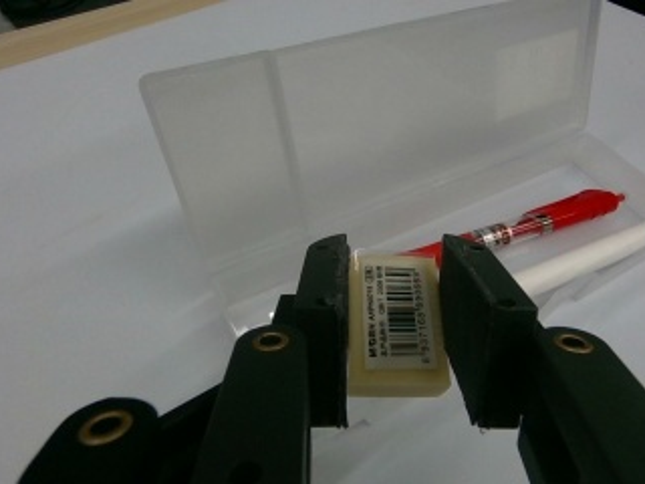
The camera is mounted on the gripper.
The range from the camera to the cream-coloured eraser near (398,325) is 8.9 centimetres.
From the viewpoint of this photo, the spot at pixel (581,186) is 23.0 centimetres away.
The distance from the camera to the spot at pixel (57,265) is 19.6 centimetres.
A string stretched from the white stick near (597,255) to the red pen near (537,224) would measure 2.9 centimetres.
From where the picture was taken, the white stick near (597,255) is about 18.3 centimetres away.
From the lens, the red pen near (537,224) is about 19.9 centimetres away.
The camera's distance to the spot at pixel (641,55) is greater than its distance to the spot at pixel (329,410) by 24.2 centimetres.
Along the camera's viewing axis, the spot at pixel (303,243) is 18.3 centimetres out.
